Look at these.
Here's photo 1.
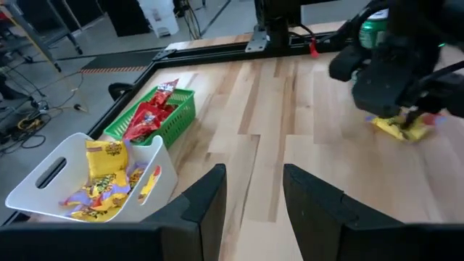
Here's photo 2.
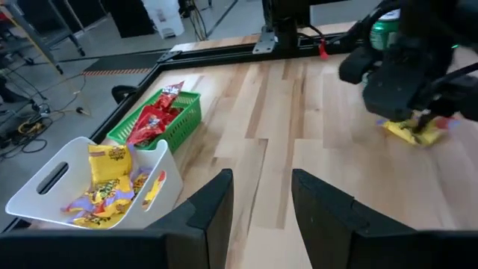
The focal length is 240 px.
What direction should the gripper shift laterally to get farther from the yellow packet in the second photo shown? Right.
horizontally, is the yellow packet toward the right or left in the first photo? Left.
